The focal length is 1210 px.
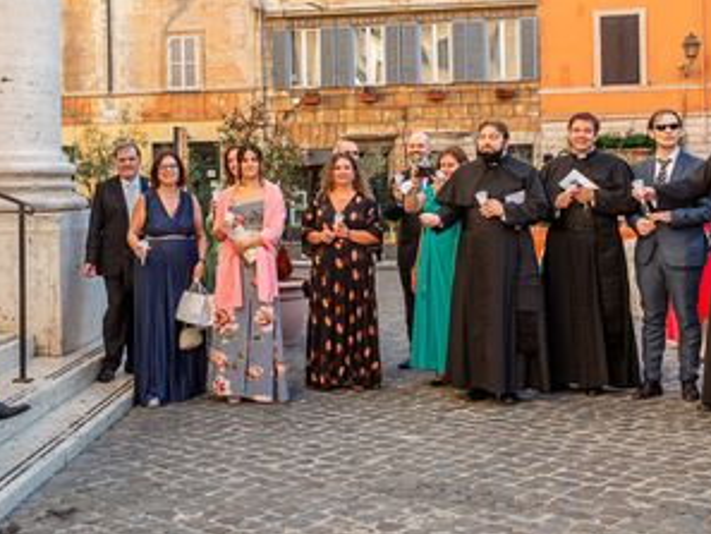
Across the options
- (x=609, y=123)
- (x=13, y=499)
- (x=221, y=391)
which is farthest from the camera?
(x=609, y=123)

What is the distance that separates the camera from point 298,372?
965cm

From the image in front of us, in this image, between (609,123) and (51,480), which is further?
(609,123)

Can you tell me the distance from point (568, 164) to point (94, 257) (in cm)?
343

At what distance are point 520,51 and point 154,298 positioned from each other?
2620 centimetres

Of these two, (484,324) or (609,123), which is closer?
(484,324)

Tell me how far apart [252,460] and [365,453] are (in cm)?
63

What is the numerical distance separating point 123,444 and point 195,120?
2794 cm

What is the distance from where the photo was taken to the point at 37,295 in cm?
829

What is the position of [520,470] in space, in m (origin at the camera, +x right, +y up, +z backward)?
(0.81, -1.01, -6.28)

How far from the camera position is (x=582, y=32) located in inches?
1271

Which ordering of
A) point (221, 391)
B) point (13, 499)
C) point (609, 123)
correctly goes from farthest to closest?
point (609, 123)
point (221, 391)
point (13, 499)

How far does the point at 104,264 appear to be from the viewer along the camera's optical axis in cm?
825

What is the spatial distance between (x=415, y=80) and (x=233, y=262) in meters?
25.7

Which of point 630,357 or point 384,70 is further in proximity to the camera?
point 384,70

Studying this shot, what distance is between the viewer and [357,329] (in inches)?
345

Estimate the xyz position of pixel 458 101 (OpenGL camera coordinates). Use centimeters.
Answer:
(277, 450, -3312)

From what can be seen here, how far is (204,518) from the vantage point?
208 inches

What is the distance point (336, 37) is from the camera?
33.4 m

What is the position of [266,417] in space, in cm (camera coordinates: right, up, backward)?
(-56, -94, -761)

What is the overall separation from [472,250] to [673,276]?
1303mm

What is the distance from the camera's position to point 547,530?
17.1ft

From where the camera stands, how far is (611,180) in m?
8.67
